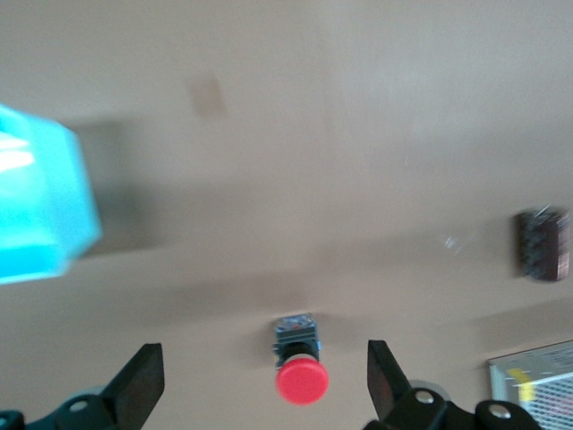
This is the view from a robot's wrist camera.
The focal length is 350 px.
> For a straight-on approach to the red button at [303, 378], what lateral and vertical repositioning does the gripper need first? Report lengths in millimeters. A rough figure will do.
Needs 21 mm right and 67 mm down to point at the red button at [303, 378].
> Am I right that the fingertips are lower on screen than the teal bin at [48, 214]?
Yes.
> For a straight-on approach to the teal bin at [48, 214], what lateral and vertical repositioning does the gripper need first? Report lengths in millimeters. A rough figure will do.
Needs 144 mm left and 60 mm up to point at the teal bin at [48, 214].
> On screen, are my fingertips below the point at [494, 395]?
No.
